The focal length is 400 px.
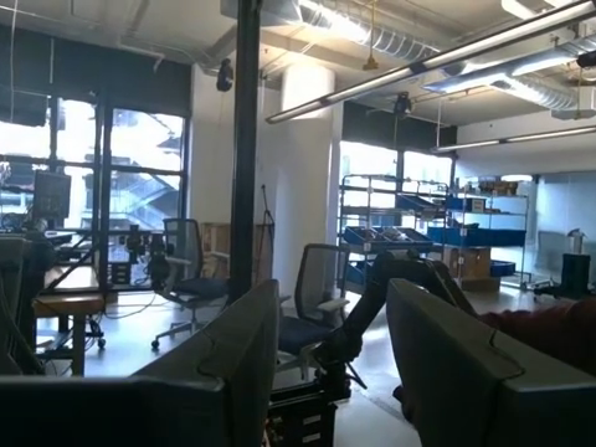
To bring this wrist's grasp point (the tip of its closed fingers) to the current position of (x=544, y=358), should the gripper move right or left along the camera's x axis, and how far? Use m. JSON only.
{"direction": "right", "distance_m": 0.028}

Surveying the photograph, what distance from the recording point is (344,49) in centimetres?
408.0

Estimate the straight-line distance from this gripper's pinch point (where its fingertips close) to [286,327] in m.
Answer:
2.740

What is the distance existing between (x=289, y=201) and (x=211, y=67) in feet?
5.780

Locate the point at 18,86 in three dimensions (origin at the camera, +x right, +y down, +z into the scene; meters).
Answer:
(-2.734, -1.340, 3.939)

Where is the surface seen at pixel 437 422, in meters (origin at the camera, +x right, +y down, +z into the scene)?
(0.027, 0.038, 0.077)

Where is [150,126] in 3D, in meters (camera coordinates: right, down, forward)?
(-1.617, -1.072, 4.446)

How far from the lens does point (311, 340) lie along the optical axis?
2.552 meters

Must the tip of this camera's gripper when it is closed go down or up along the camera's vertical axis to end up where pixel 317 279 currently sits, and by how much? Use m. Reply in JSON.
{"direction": "down", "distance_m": 0.386}

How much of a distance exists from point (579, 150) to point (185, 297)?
4692 mm

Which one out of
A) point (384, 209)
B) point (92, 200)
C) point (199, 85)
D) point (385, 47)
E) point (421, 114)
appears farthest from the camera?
point (421, 114)

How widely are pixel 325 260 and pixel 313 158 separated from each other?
6.003ft

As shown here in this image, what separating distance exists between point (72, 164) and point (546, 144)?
5.462 metres

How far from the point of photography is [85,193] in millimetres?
4108

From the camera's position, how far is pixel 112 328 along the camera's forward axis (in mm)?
3585

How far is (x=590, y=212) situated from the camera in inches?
178.39

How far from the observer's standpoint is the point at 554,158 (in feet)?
16.066

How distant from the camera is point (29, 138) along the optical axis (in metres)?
3.906

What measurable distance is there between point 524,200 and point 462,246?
0.978 metres

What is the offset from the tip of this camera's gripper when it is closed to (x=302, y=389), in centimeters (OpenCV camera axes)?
(-0.2, 35.0, 78.4)

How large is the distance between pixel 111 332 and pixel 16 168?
181.2 centimetres

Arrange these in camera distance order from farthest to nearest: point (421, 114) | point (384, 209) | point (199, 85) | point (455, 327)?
point (421, 114) → point (384, 209) → point (199, 85) → point (455, 327)

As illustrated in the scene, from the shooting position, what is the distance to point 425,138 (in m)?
5.621

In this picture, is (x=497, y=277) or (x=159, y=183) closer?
(x=159, y=183)

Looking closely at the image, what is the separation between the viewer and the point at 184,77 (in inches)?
182.68

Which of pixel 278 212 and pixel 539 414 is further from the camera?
pixel 278 212

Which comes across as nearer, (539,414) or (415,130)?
(539,414)
